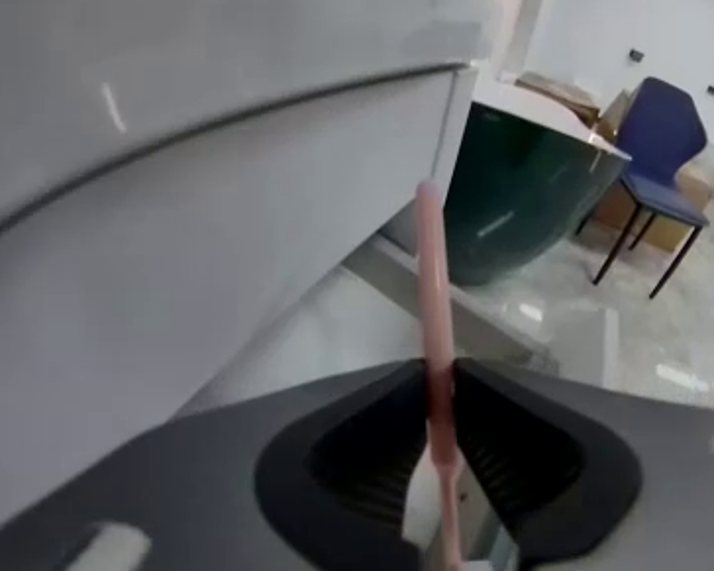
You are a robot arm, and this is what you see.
How far back from the lens is the thin pink stick located at 426,293? Use a full sentence.
From the lens, the thin pink stick located at 426,293 is about 10.4 centimetres away.
Ranking the spot at pixel 469,134 and the spot at pixel 312,354 by distance from the camera, which comes out farther? Use a full sentence.
From the camera's viewpoint, the farther of the spot at pixel 469,134 and the spot at pixel 312,354 is the spot at pixel 469,134.
Out of the spot at pixel 685,77 and the spot at pixel 497,383, which is closer in? Use a full sentence.
Measured from the camera, the closer of the spot at pixel 685,77 and the spot at pixel 497,383 is the spot at pixel 497,383.
Work out how far the spot at pixel 312,354 is from the thin pink stick located at 426,293. Use a full sentence.
Measured in 3D, the distance from the spot at pixel 312,354 to the thin pink stick located at 426,293 is 18.2 centimetres.
